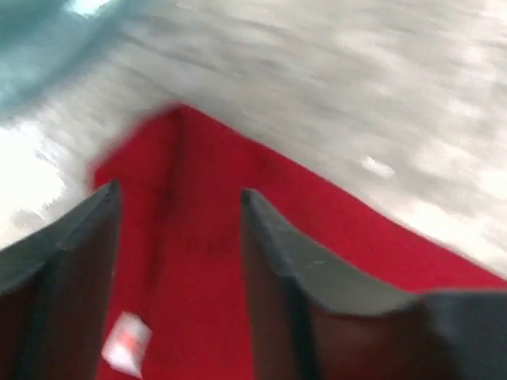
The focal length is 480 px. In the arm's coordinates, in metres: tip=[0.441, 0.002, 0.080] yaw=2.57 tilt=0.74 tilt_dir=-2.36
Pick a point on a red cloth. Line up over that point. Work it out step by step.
Red cloth: pixel (182, 171)
Spot straight below the gripper: (159, 160)
Error right in the picture ≈ 0.011 m
Error up in the picture ≈ -0.006 m
Picture right, in the arm's axes = (cos(yaw), sin(yaw)) = (cos(2.57), sin(2.57)) = (-0.841, 0.541)
Picture up, in the arm's axes = (-sin(yaw), cos(yaw)) = (-0.541, -0.841)
Move = error right × picture right + error up × picture up = 0.011 × (-0.841, 0.541) + (-0.006) × (-0.541, -0.841) = (-0.006, 0.011) m
New position = tip + move = (0.441, 0.002) + (-0.006, 0.011) = (0.435, 0.013) m
Distance to move = √((-0.006)² + 0.011²) = 0.013 m
Already lined up (within 0.02 m)? 0.013 < 0.02, so yes
